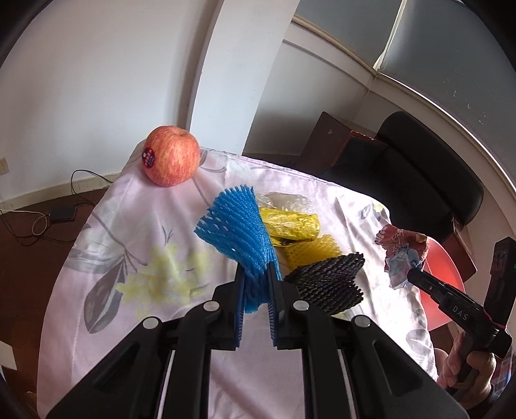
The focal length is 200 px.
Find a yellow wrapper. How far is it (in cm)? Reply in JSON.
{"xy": [292, 226], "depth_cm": 21.3}
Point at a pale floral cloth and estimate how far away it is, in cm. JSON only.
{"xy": [137, 261], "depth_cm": 16.8}
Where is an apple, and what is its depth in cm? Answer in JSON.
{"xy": [171, 150], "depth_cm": 20.9}
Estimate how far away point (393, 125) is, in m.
0.901
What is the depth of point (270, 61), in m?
0.590
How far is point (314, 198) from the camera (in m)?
0.336
